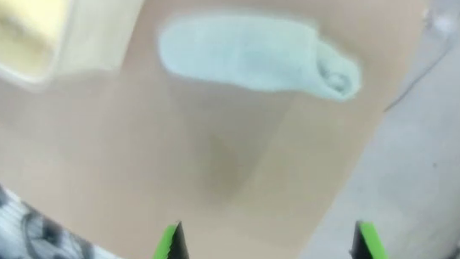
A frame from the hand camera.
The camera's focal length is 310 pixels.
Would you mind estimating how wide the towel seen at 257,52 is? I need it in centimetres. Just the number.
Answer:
9.2
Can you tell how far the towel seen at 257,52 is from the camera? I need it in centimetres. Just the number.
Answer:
34.4
